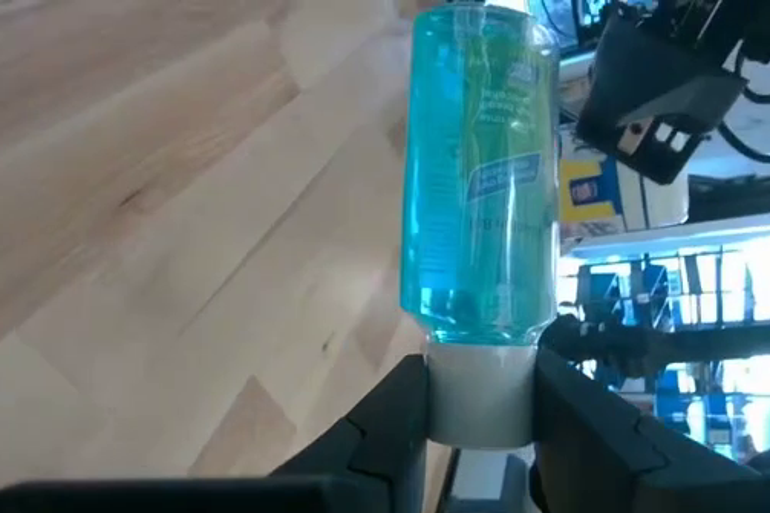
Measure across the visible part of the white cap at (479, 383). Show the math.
Real size ~ 1.9 cm
Endpoints: (477, 448), (481, 345)
Apparent size = sqrt((481 - 477)**2 + (448 - 345)**2) = 103 px
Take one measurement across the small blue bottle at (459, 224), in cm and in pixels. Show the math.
Real size ~ 3.1 cm
Endpoints: (402, 223), (555, 228)
Apparent size = sqrt((555 - 402)**2 + (228 - 223)**2) = 153 px
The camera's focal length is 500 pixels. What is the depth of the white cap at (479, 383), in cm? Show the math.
Distance from the camera = focal length * real size / apparent size = 500 * 1.9 / 103 = 9.2 cm
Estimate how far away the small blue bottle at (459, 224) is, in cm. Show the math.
Distance from the camera = focal length * real size / apparent size = 500 * 3.1 / 153 = 10.1 cm
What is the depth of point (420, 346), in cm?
40.9
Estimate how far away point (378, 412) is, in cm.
7.3
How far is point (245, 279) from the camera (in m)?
0.24
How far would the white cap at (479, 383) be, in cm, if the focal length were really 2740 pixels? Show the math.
Distance from the camera = focal length * real size / apparent size = 2740 * 1.9 / 103 = 50.5 cm
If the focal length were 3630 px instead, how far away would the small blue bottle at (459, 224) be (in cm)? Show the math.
Distance from the camera = focal length * real size / apparent size = 3630 * 3.1 / 153 = 73.5 cm
